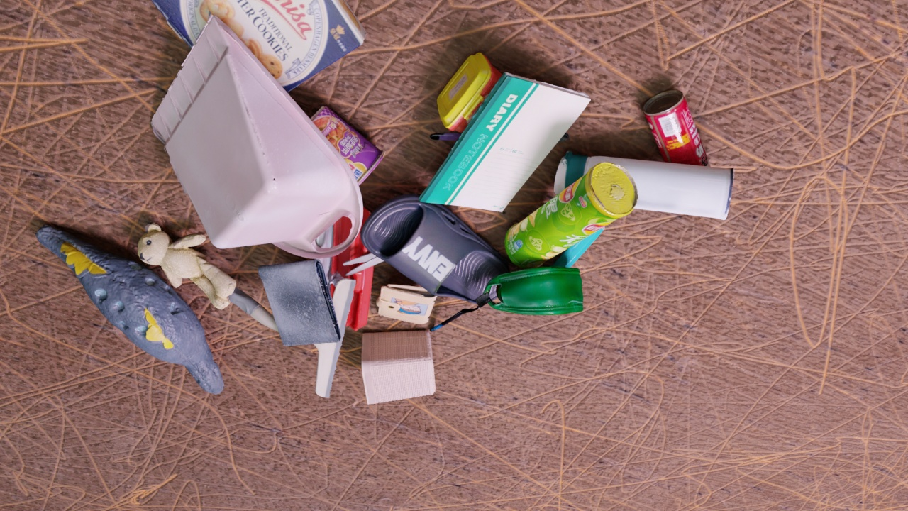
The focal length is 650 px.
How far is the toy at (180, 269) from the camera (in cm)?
92.8
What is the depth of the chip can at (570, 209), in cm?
86.5
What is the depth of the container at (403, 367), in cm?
105.1
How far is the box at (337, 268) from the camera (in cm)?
93.9
